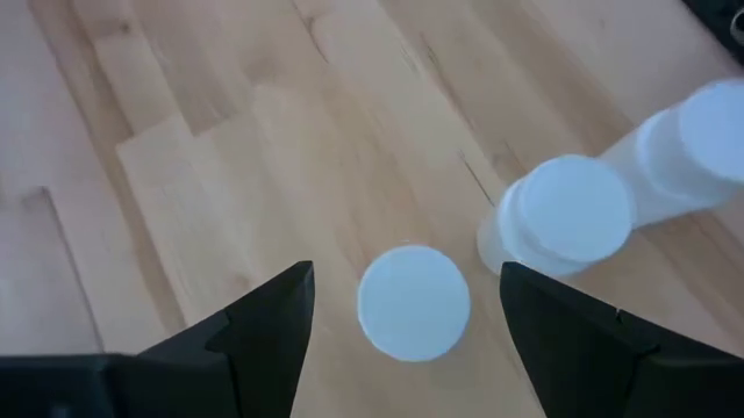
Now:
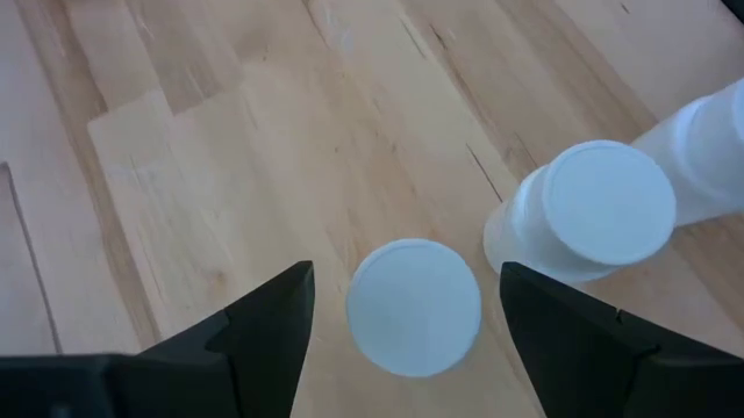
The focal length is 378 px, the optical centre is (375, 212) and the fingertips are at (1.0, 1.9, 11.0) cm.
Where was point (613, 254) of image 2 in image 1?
[583, 253]
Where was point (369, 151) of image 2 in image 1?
[370, 162]
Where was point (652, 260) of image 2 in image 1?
[621, 255]
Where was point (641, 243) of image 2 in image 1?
[603, 243]
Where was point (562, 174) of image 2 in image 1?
[535, 187]
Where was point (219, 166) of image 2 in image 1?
[236, 181]
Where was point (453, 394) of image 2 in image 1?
[453, 377]
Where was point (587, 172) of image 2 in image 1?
[557, 183]
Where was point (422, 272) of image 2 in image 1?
[419, 274]
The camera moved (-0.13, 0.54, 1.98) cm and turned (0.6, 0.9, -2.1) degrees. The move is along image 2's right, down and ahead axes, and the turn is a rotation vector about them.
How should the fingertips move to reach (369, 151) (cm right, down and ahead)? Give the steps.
Same point in image 1: (370, 162)
Lens distortion: small
With the camera's turn undone = (370, 162) rotated by (-0.6, -0.9, 2.1) degrees = (366, 166)
Parallax in y = 166 - 151 = 15 px
Pixels from centre = 166 - 212 = -46 px
Depth = (focal length × move down - pixels from centre × move ahead) / parallax = (378 × 0.54 - (-46) × 1.98) / 15 = (204.12 - (-91.08)) / 15 = 295.2 / 15 = 19.7 cm
Right of the camera = (x - centre x) × depth / focal length = (369 - 375) × 19.7 / 378 = -0.3 cm
Down from the camera = (y - centre y) × depth / focal length = (151 - 212) × 19.7 / 378 = -3.2 cm
From the fingertips = (right, down, depth) - fingertips = (-0.3, -3.2, 19.7) - (1.0, 1.9, 11.0) = (-1.3, -5.1, 8.7) cm
Between the fingers? no
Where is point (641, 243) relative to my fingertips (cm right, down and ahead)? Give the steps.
Same point in image 1: (603, 243)
Lens distortion: small
With the camera's turn undone = (603, 243) rotated by (-0.6, -0.9, 2.1) degrees = (594, 255)
Parallax in x = 594 - 641 = -47 px
Pixels from centre = 594 - 375 = 219 px
Depth = (focal length × move right - pixels from centre × move ahead) / parallax = (378 × (-0.13) - 219 × 1.98) / (-47) = (-49.14 - 433.62) / (-47) = -482.76 / (-47) = 10.3 cm
Right of the camera = (x - centre x) × depth / focal length = (641 - 375) × 10.3 / 378 = 7.2 cm
Down from the camera = (y - centre y) × depth / focal length = (243 - 212) × 10.3 / 378 = 0.8 cm
From the fingertips = (right, down, depth) - fingertips = (7.2, 0.8, 10.3) - (1.0, 1.9, 11.0) = (6.2, -1.1, -0.7) cm
Between the fingers? no
